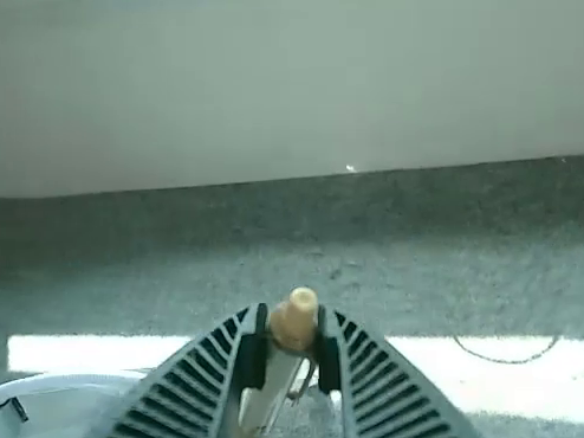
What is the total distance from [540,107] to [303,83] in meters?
0.222

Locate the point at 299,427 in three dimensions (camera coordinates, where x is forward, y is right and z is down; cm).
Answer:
(40.0, 0.6, 15.6)

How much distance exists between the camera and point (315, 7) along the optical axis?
451 millimetres

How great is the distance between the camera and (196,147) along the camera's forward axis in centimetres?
60.0

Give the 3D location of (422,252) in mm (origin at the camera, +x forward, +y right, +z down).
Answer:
(480, 119, 31)

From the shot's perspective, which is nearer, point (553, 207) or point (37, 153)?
point (553, 207)

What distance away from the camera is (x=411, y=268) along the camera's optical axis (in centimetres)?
47.1

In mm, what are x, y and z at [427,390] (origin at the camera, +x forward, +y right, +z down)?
(94, 24, 31)

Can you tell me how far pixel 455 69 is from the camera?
0.470m

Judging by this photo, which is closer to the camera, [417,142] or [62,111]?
[417,142]

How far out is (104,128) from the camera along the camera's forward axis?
23.80 inches

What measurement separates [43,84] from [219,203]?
21.8cm

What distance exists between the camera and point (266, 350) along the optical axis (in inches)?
4.84

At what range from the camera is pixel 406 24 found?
0.448 meters

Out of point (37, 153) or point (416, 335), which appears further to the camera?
point (37, 153)

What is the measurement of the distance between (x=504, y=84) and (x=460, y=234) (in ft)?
0.463

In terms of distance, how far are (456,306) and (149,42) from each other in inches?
14.46

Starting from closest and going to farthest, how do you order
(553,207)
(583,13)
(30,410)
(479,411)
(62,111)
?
(30,410) → (479,411) → (583,13) → (553,207) → (62,111)

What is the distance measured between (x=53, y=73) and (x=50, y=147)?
0.371 ft

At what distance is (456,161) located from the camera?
543 millimetres

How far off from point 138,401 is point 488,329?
0.369m

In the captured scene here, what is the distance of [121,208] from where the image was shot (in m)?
0.649

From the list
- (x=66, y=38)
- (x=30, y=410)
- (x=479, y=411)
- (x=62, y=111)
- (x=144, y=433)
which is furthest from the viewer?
(x=62, y=111)
